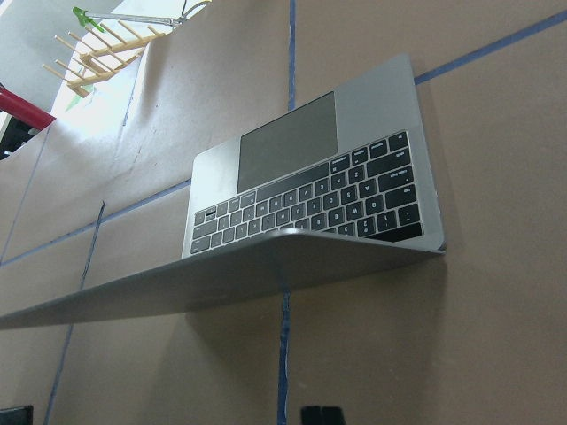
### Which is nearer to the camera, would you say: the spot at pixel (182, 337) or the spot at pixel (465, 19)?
It's the spot at pixel (465, 19).

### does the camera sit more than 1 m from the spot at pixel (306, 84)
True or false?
false

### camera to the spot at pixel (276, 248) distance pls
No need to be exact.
It's 0.16 m away.

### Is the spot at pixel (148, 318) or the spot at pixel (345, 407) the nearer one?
The spot at pixel (345, 407) is closer.

